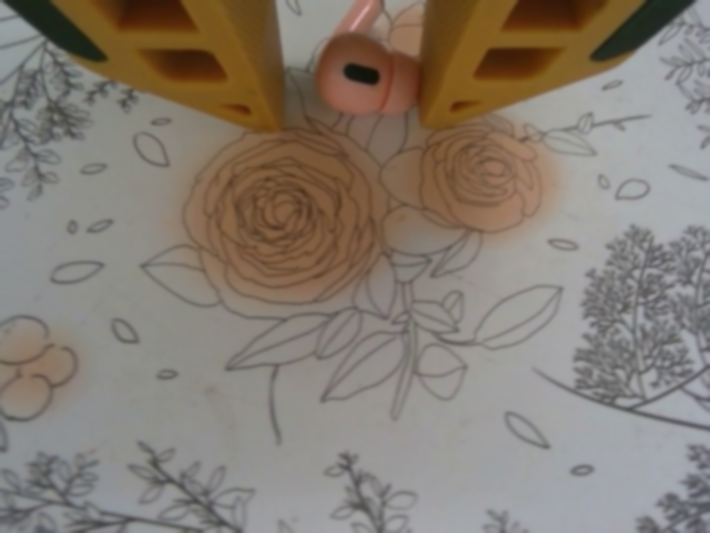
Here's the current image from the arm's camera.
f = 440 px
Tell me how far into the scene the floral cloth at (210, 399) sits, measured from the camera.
7.4cm from the camera.
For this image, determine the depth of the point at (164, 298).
7.9cm from the camera.
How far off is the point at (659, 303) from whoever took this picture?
The point at (659, 303) sits about 8.6cm away.
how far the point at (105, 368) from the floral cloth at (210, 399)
Roughly 1.9cm in a straight line.
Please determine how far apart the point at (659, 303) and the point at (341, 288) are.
roughly 6.3cm
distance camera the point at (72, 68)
9.3cm or so.
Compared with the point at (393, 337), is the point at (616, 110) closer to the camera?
No
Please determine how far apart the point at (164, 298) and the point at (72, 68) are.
Around 5.7cm, point to point.
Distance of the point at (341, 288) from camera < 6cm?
No
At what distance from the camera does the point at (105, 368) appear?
Depth: 7.4cm.
